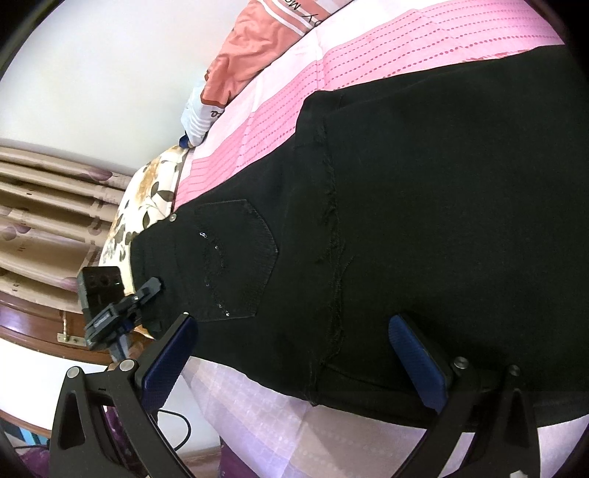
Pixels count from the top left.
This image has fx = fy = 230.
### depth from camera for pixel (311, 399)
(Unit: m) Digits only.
0.127

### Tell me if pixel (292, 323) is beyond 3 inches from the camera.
yes

